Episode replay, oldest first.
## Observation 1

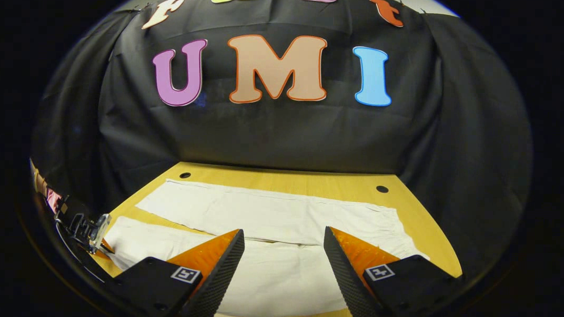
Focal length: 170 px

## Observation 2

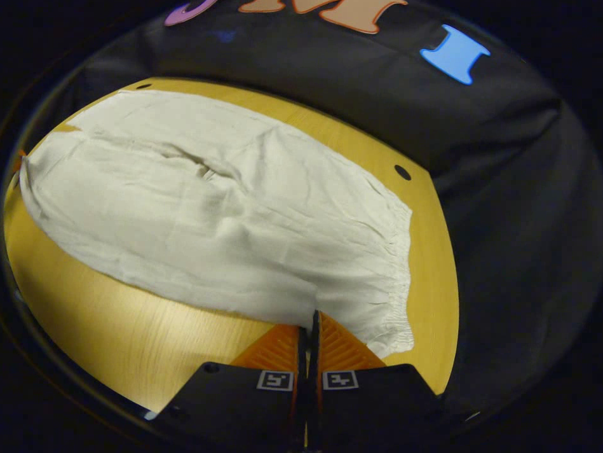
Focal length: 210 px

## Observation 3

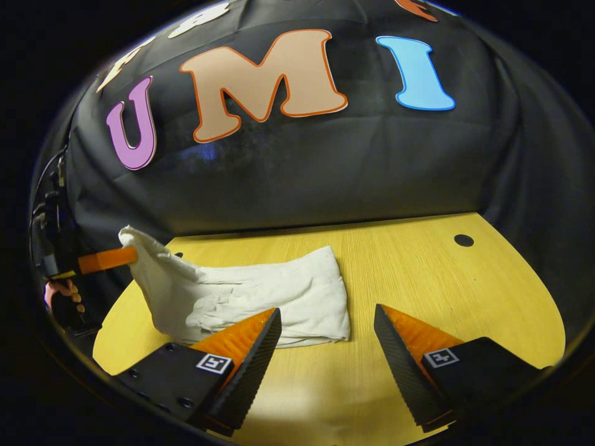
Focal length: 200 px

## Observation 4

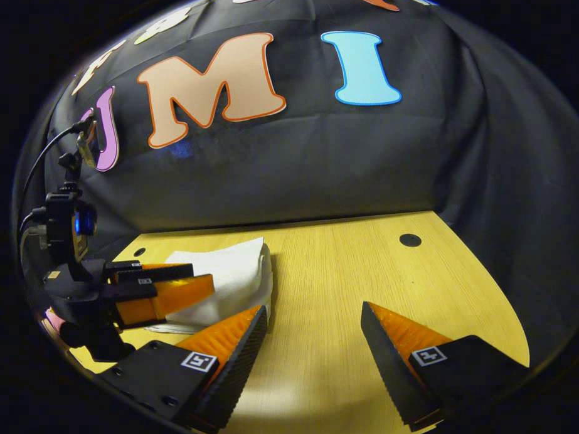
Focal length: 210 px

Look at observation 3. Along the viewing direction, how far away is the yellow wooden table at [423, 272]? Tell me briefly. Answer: 13.4 inches.
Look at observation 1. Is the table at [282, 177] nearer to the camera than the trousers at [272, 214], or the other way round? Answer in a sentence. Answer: The trousers are closer to the camera.
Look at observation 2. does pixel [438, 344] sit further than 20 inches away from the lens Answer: no
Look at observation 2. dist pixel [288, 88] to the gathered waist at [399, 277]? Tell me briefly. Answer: 21.2 inches
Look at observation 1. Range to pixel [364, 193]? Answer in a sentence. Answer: That's 20.7 inches.
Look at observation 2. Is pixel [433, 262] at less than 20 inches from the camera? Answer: yes
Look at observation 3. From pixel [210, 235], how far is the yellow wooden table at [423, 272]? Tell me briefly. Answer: About 26.8 inches.
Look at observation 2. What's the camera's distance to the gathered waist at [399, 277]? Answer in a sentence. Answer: I'd say 9.0 inches.
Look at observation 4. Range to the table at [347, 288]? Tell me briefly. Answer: Maybe 13.7 inches.
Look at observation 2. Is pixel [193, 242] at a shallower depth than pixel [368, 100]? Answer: yes
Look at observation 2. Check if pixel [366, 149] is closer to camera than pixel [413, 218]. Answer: no
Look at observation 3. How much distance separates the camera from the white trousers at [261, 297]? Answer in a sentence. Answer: The camera is 14.0 inches from the white trousers at [261, 297].
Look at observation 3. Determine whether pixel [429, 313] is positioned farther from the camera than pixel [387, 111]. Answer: no
